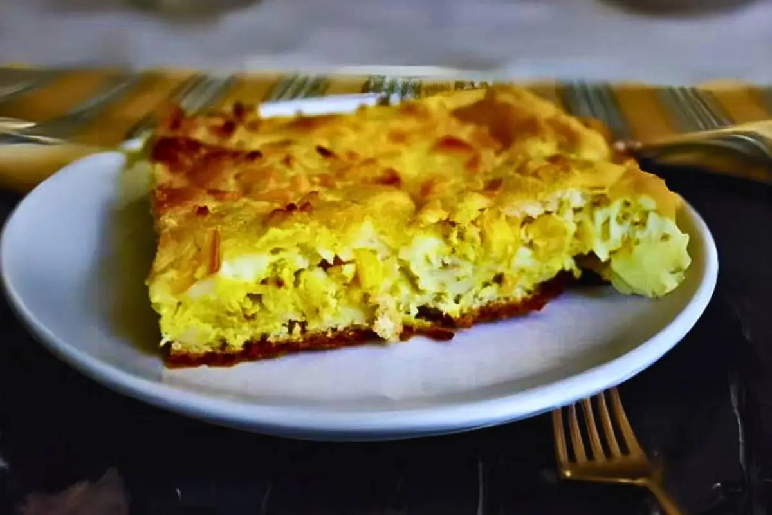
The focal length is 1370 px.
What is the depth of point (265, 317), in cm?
30.7
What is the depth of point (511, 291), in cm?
32.3
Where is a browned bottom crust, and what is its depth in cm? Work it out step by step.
Position in the image: (368, 335)
Opposite edges: (167, 366), (572, 276)
Size in the image = sqrt((572 - 167)^2 + (366 - 276)^2) = 415 px
Physical size: about 9.4 cm
Depth = focal length * physical size / size in the image = 1370 * 9.4 / 415 = 31.0 cm
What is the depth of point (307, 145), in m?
0.345
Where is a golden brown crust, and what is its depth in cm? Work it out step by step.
Position in the image: (371, 217)
Opposite edges: (155, 259), (657, 178)
Size in the image = sqrt((657 - 155)^2 + (259 - 178)^2) = 508 px
Physical size: about 11.8 cm
Depth = focal length * physical size / size in the image = 1370 * 11.8 / 508 = 31.8 cm
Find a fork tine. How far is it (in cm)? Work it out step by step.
Position in the image: (624, 424)
Opposite edges: (610, 388), (636, 454)
Size in the image = sqrt((636 - 610)^2 + (454 - 388)^2) = 71 px
Physical size: about 1.5 cm
Depth = focal length * physical size / size in the image = 1370 * 1.5 / 71 = 28.9 cm
